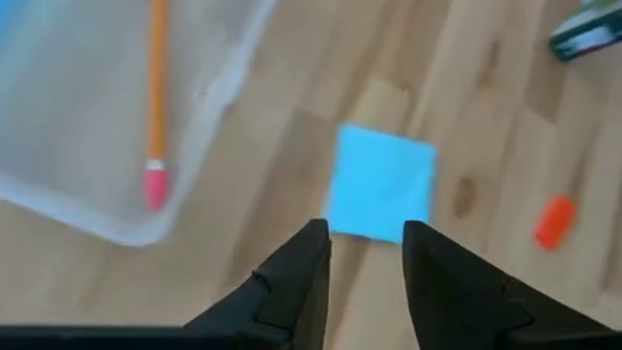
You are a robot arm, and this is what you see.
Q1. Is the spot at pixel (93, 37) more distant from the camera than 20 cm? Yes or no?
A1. Yes.

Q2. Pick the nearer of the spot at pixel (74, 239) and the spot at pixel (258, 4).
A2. The spot at pixel (74, 239).

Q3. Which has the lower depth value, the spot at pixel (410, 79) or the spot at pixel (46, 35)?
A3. The spot at pixel (46, 35).

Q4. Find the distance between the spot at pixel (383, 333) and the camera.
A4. About 30.3 cm.

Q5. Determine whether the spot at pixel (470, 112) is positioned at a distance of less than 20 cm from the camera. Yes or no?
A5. No.

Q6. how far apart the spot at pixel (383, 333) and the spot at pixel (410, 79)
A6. About 18.8 cm.

